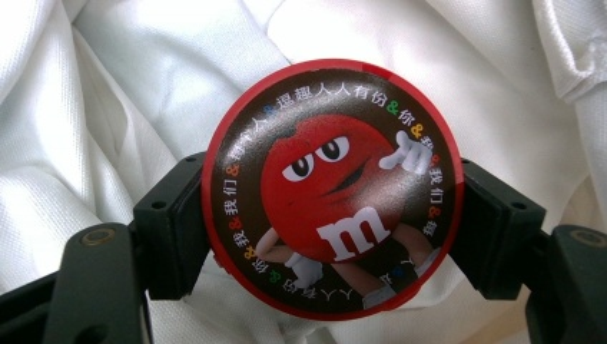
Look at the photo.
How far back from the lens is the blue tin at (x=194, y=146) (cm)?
Not in the image
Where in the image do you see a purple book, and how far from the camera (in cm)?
Not in the image
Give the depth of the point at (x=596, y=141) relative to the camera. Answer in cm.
9
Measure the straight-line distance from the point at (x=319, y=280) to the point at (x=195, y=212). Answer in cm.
3
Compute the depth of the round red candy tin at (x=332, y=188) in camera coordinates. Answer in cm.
7
